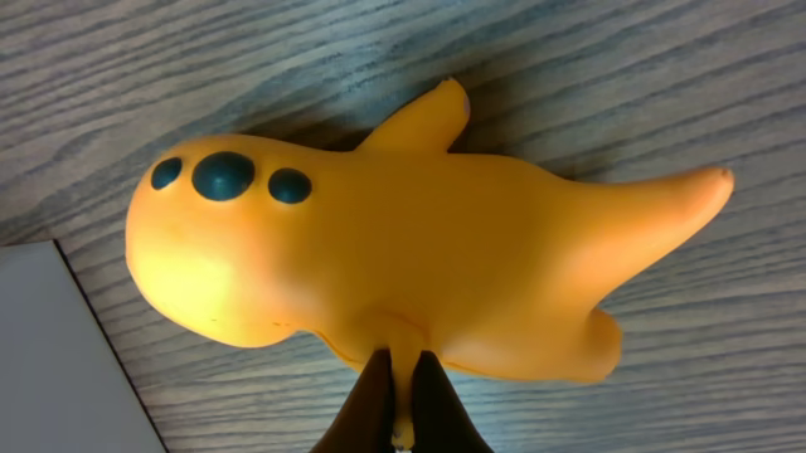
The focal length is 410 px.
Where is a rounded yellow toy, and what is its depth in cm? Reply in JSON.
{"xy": [398, 246], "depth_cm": 11.3}
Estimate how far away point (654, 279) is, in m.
0.156
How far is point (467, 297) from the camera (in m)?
0.114
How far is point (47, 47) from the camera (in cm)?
14.0
